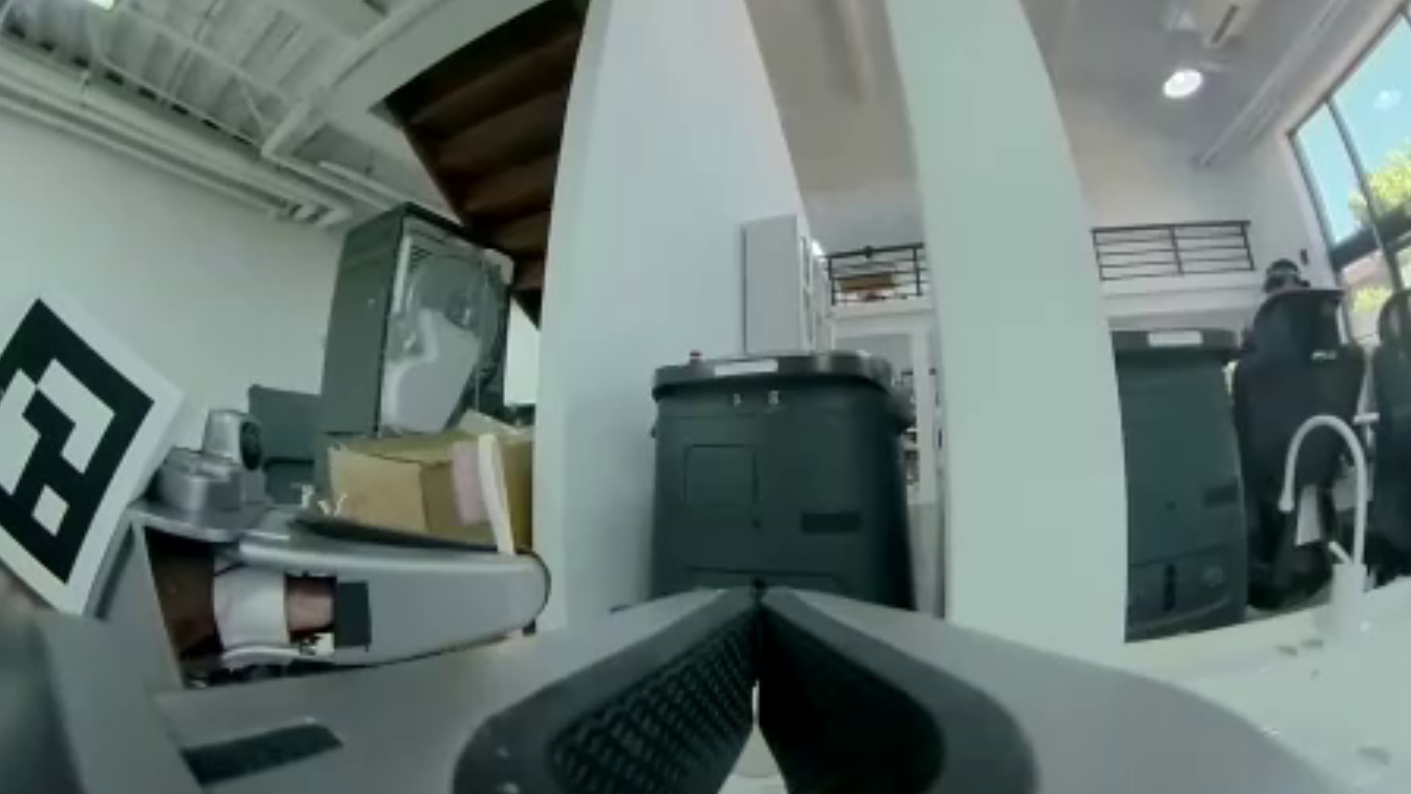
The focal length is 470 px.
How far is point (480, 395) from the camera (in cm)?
172.5
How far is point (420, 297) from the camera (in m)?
1.507
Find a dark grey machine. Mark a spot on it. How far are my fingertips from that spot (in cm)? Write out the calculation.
Where the fingertips would meet: at (727, 581), depth ≈ 10.7 cm
Dark grey machine: at (782, 455), depth ≈ 91.7 cm
Forward = object depth − fingertip depth = 91.7 − 10.7 = 81.0 cm
Right of the fingertips ≈ 5.6 cm
Down from the fingertips ≈ 13.8 cm
Total distance = √(forward² + right² + down²) = √(81.0² + 5.6² + 13.8²) = 82.4 cm
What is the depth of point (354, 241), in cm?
155.9
